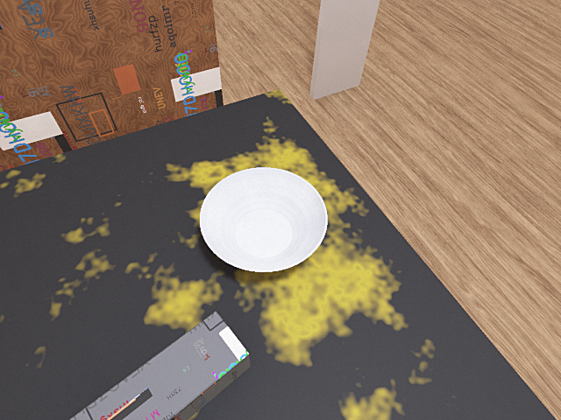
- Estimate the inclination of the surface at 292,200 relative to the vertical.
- approximately 44 deg
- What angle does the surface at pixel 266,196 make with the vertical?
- approximately 45 deg
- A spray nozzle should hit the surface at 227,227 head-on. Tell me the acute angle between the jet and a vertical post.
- approximately 44 deg
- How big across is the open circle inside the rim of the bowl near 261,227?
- approximately 10.0 cm
